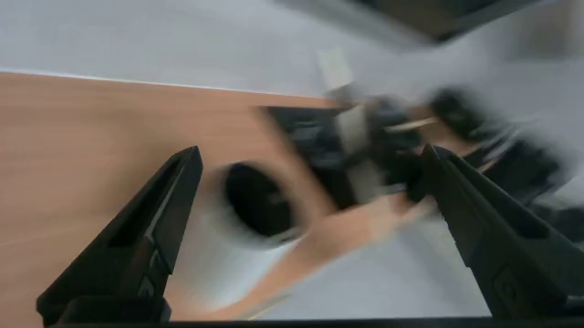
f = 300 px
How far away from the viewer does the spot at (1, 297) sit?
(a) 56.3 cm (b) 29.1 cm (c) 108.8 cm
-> b
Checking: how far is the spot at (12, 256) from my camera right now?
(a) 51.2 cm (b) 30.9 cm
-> b
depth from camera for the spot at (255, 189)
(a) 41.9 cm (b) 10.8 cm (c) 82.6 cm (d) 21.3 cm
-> a
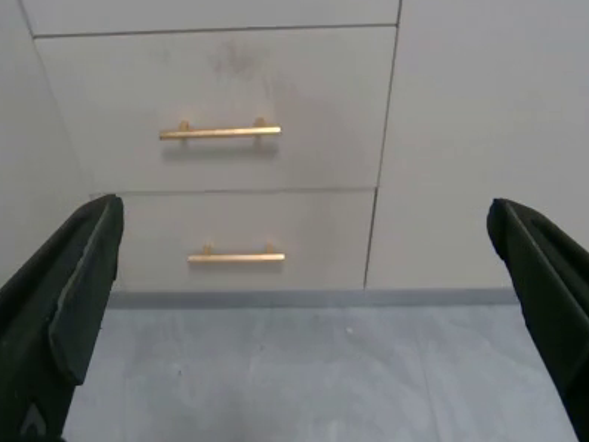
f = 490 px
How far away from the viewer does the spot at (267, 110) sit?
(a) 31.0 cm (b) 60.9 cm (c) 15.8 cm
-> b
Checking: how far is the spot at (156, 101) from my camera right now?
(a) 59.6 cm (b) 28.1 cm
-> a
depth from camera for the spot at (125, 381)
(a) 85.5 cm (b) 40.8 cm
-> a
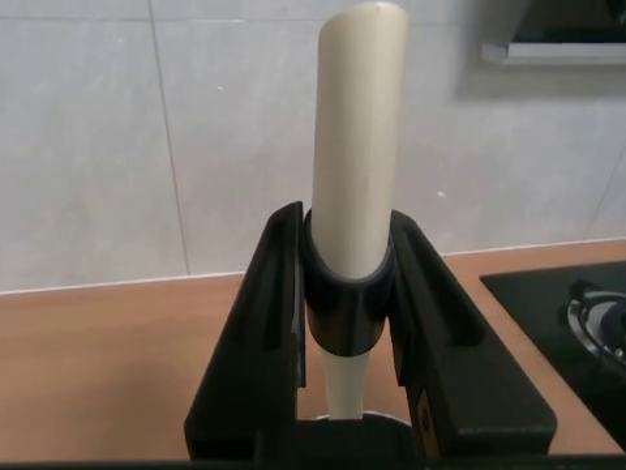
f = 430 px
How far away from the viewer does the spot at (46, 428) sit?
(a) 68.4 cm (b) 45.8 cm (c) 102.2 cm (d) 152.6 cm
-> b
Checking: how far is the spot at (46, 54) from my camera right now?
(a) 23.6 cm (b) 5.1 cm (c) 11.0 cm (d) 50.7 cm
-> d
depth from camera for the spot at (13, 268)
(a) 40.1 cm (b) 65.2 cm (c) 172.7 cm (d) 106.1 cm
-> b
